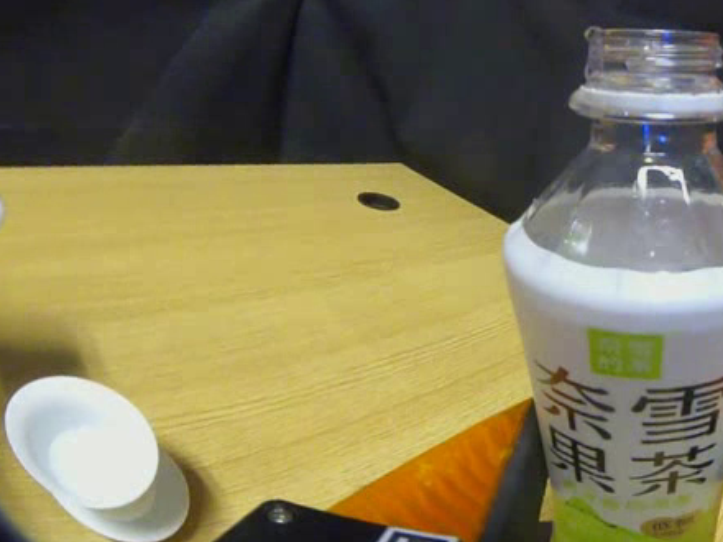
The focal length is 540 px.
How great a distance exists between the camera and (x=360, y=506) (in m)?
0.108

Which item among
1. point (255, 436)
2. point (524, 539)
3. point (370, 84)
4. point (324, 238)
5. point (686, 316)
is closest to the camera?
point (686, 316)

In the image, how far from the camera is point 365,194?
2.110ft

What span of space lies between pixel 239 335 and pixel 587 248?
1.086 ft

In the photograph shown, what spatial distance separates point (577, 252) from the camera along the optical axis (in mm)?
84

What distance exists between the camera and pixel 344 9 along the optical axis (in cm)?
79.7

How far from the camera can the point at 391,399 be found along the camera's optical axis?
32.9cm

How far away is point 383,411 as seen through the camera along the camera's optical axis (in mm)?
320

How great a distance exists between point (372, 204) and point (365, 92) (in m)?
0.276

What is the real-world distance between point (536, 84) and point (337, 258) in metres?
0.287

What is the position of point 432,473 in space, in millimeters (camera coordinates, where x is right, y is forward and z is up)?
(11, 119, -54)

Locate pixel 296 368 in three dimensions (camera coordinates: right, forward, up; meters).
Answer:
(-0.049, 0.353, -0.073)

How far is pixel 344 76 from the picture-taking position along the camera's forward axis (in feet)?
2.670

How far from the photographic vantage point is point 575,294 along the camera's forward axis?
0.267 feet

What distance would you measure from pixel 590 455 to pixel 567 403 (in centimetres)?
1.9

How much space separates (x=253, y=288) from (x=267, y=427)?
0.539 feet

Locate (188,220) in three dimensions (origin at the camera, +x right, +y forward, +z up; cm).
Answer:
(-19.1, 54.2, 4.7)

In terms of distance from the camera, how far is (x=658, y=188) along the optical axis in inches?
3.09

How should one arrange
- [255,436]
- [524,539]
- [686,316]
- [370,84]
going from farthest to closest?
[370,84], [255,436], [524,539], [686,316]

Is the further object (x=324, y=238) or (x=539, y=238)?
(x=324, y=238)

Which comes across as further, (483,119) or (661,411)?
(483,119)

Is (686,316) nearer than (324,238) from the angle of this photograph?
Yes

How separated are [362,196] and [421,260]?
0.169 meters
